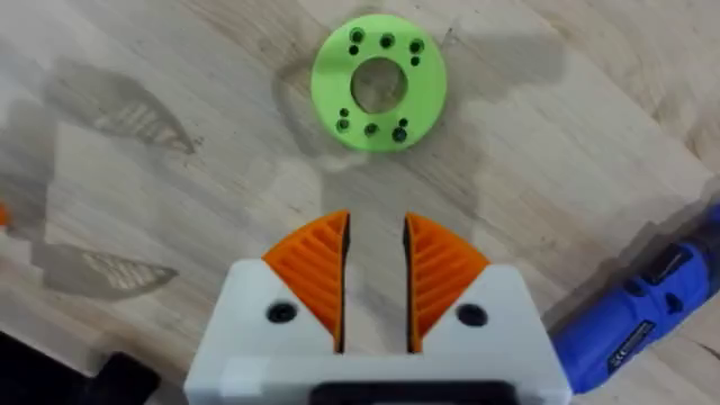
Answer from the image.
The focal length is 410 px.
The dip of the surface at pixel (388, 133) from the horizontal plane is 8°.
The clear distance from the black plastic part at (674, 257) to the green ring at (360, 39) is 19.9 cm.
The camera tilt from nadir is 20°.
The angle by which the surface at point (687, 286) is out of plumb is 80°.
